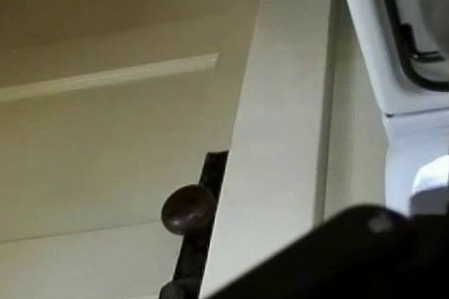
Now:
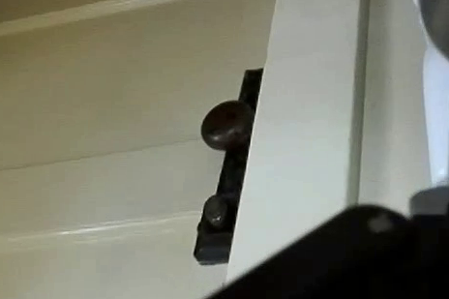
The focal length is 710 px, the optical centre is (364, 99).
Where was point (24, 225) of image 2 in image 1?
out of view
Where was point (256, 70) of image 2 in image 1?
[220, 153]
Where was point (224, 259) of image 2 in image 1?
out of view
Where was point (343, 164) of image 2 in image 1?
hidden
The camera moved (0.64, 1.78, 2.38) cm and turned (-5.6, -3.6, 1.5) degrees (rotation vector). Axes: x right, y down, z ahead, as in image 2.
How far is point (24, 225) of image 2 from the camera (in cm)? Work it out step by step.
Match in image 1: out of view, so can't triangulate
Depth ≈ 77.4 cm
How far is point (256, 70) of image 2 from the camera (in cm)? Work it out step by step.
Match in image 1: (220, 153)
Lens distortion: small
Corrected for the turn = (220, 153) rotated by (5.6, 3.6, -1.5) degrees = (267, 86)
Disparity in y = 86 - 70 = 16 px
Pixels from centre = 86 - 99 = -13 px
Depth = (focal length · move down - pixels from centre · move ahead) / disparity = (710 · 1.78 - (-13) · 2.38) / 16 = (1263.8 - (-30.94)) / 16 = 1294.74 / 16 = 80.9 cm
